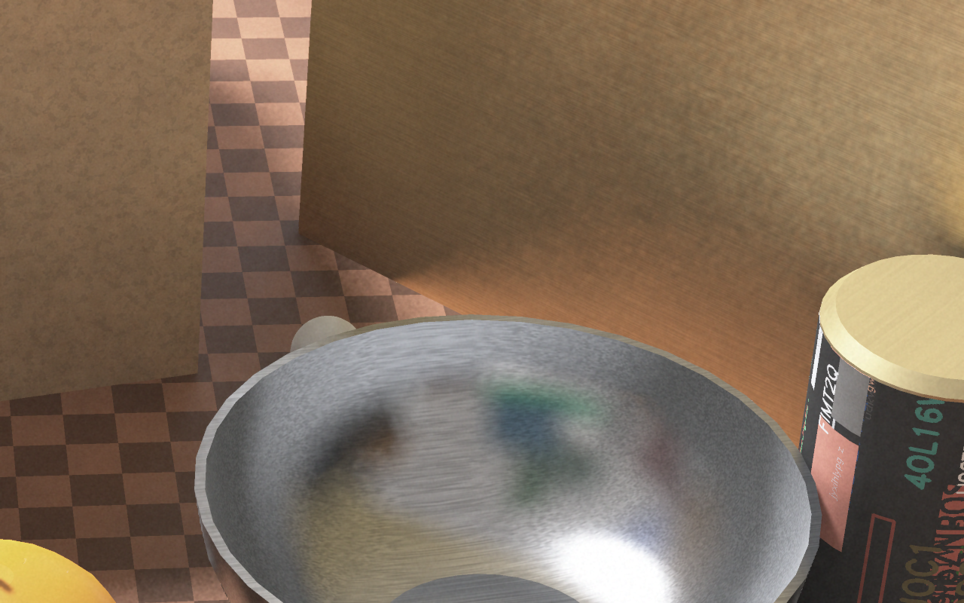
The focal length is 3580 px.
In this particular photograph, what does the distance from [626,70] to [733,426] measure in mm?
124

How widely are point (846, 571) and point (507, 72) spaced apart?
0.21m

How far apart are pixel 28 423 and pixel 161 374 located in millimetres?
50

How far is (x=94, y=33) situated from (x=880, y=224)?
0.803 ft

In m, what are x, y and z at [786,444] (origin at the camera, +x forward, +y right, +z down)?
(1.049, 0.089, 0.042)

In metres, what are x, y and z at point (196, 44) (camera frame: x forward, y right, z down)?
(1.101, -0.088, -0.079)

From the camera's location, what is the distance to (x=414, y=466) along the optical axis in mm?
1095

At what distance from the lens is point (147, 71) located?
3.607ft

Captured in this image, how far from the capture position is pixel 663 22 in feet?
3.62

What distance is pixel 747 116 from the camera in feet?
3.60

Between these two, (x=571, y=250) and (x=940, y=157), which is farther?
(x=571, y=250)

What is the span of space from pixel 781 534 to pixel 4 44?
0.27 metres

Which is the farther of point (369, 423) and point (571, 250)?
point (571, 250)

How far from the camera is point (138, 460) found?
3.691 feet

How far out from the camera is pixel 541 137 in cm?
115.5

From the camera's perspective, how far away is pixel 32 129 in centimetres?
109.6

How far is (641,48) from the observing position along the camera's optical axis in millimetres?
1113

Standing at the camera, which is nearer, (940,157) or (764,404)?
(940,157)

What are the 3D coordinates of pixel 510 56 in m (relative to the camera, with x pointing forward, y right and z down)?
(1.150, 0.009, -0.079)

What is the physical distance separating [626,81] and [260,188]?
0.19 m

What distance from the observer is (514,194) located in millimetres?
1173
